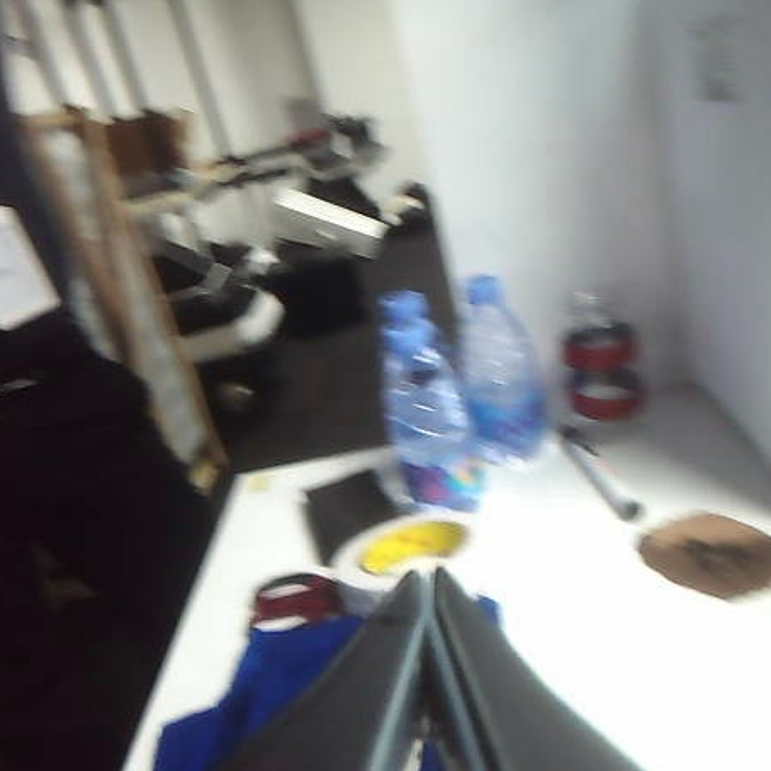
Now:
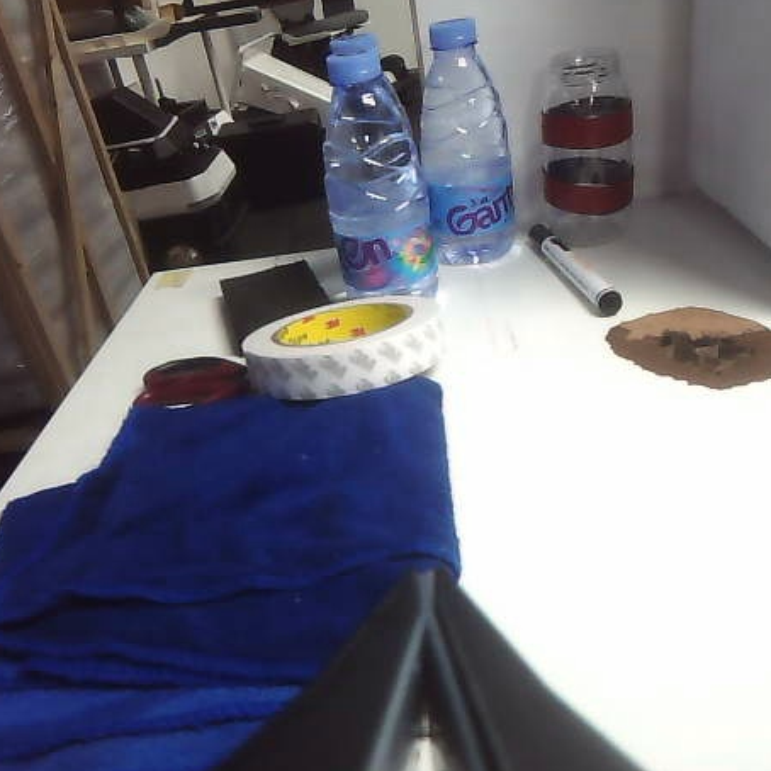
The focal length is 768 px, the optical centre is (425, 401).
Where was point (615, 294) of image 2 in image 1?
[637, 504]
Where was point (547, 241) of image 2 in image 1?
[577, 445]
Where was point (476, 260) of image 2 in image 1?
[518, 461]
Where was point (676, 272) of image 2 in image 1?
[688, 473]
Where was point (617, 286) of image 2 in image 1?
[639, 492]
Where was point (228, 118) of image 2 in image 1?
[273, 258]
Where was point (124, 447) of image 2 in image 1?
[251, 676]
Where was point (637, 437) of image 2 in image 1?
[664, 650]
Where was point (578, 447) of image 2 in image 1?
[616, 660]
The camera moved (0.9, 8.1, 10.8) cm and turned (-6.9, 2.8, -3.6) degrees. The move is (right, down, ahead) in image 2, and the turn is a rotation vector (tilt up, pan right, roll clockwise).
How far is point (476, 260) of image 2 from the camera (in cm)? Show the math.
In image 1: (518, 461)
Lens distortion: small
Corrected for the turn = (518, 461) rotated by (6.9, -2.8, 3.6) degrees = (479, 373)
Shift in y = 373 - 260 = 113 px
Pixels from centre = 373 - 401 = -28 px
Depth = (focal length * move down - pixels from centre * move ahead) / shift = (768 * 8.1 - (-28) * 10.8) / 113 = (6220.8 - (-302.4)) / 113 = 6523.2 / 113 = 57.7 cm
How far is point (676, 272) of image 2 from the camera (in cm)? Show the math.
In image 1: (688, 473)
Lens distortion: small
Corrected for the turn = (688, 473) rotated by (6.9, -2.8, 3.6) degrees = (643, 395)
Shift in y = 395 - 272 = 123 px
Pixels from centre = 395 - 401 = -6 px
Depth = (focal length * move down - pixels from centre * move ahead) / shift = (768 * 8.1 - (-6) * 10.8) / 123 = (6220.8 - (-64.8)) / 123 = 6285.6 / 123 = 51.1 cm
